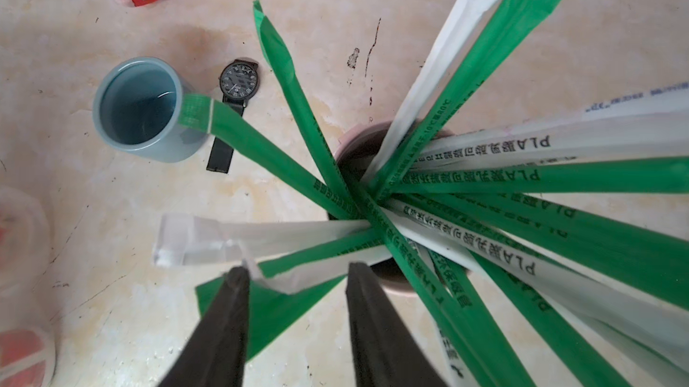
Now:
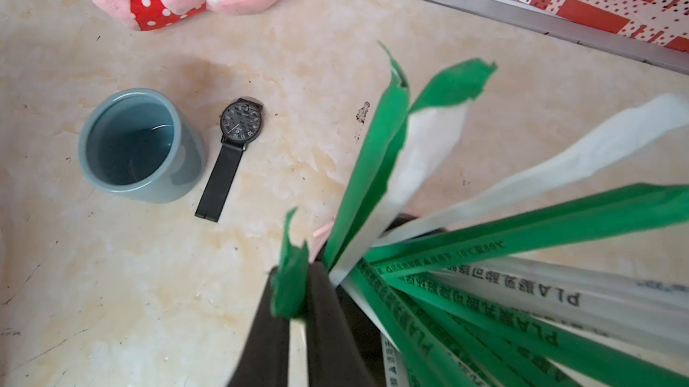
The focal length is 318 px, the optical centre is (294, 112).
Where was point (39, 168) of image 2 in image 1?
[61, 145]
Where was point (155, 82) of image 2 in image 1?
[155, 54]
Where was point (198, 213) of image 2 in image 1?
[209, 167]
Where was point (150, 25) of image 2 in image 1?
[142, 0]
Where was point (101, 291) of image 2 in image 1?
[133, 243]
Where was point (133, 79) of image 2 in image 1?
[134, 54]
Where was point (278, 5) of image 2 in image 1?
out of view
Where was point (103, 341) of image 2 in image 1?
[140, 283]
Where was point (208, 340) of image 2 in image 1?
hidden
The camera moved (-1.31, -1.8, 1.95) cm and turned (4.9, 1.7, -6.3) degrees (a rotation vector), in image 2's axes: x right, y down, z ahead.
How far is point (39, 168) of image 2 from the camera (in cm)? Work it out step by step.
In image 1: (61, 145)
Lens distortion: small
Corrected for the turn = (61, 145) rotated by (-4.9, -1.7, 6.3) degrees = (40, 147)
Disparity in y = 147 − 168 = -21 px
Pixels from centre = 147 − 112 = 35 px
Depth = (focal length × move down − pixels from centre × move ahead) / disparity = (318 × (-1.8) − 35 × 1.95) / (-21) = (-572.4 − 68.25) / (-21) = -640.65 / (-21) = 30.5 cm
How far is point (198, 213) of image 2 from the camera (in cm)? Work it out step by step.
In image 1: (209, 167)
Lens distortion: small, but non-square pixels can throw off triangulation
Depth by eye ≈ 28.5 cm
